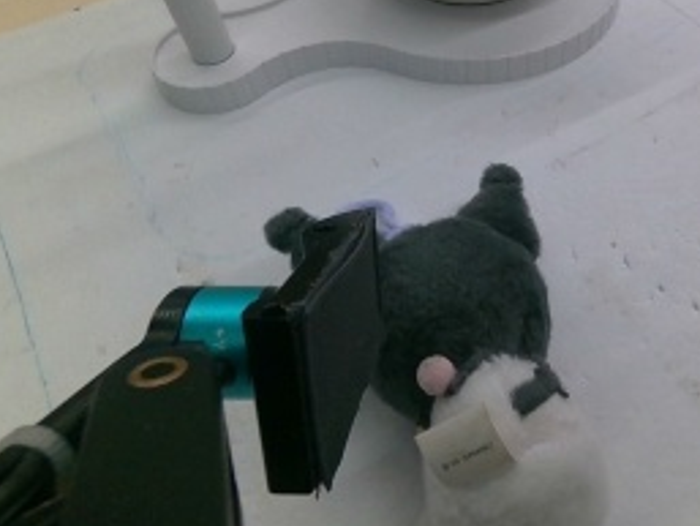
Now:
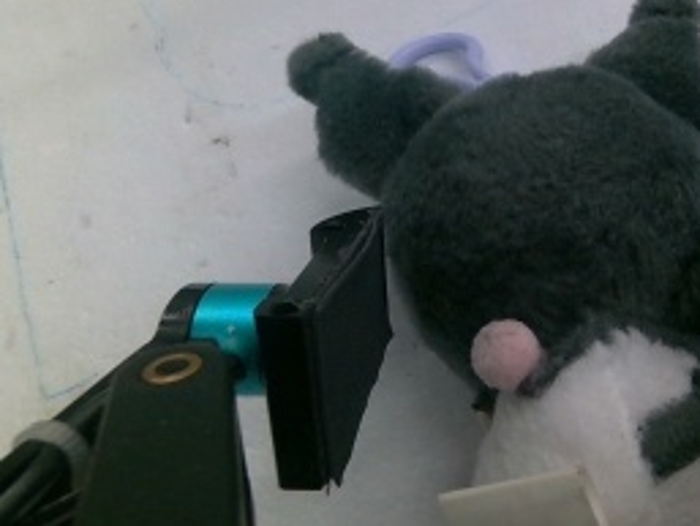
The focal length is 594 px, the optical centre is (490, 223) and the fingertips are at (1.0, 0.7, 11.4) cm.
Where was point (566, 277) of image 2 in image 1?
[463, 330]
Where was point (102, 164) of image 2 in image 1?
[112, 308]
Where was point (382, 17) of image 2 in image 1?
[319, 190]
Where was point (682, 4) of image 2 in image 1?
[509, 175]
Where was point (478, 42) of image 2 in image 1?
[389, 204]
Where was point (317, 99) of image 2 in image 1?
[290, 250]
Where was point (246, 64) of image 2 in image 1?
[222, 227]
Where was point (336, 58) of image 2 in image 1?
[300, 223]
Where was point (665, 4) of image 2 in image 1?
[499, 176]
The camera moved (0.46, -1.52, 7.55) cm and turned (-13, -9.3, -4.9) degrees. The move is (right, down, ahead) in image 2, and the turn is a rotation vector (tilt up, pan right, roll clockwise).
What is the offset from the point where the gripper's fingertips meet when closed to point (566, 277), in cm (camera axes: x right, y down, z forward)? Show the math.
Same point in image 1: (463, 330)
Lens distortion: small
With the camera's turn undone = (463, 330) rotated by (13, 9.3, 4.9) degrees = (557, 196)
Shift in y = 196 − 277 = -81 px
Pixels from centre = 196 − 223 = -27 px
Depth = (focal length × move down − pixels from centre × move ahead) ÷ shift = (594 × (-1.52) − (-27) × 7.55) ÷ (-81) = (-902.88 − (-203.85)) ÷ (-81) = -699.03 ÷ (-81) = 8.6 cm
Right of the camera = (x − centre x) × depth ÷ focal length = (566 − 490) × 8.6 ÷ 594 = 1.1 cm
Down from the camera = (y − centre y) × depth ÷ focal length = (277 − 223) × 8.6 ÷ 594 = 0.8 cm
Offset = (right, down, depth) − fingertips = (1.1, 0.8, 8.6) − (1.0, 0.7, 11.4) = (0.1, 0.1, -2.8) cm
Between the fingers? maybe
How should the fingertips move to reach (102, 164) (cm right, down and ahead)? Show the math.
Same point in image 1: (112, 308)
Lens distortion: small
With the camera's turn undone = (112, 308) rotated by (13, 9.3, 4.9) degrees = (236, 145)
Shift in x = 236 − 102 = 134 px
Pixels from centre = 236 − 490 = -254 px
Depth = (focal length × move right − pixels from centre × move ahead) ÷ shift = (594 × 0.46 − (-254) × 7.55) ÷ 134 = (273.24 − (-1917.7)) ÷ 134 = 2190.94 ÷ 134 = 16.4 cm
Right of the camera ≈ -10.9 cm
Down from the camera ≈ -1.6 cm
Offset = (right, down, depth) − fingertips = (-10.9, -1.6, 16.4) − (1.0, 0.7, 11.4) = (-11.9, -2.3, 5.0) cm
Between the fingers? no
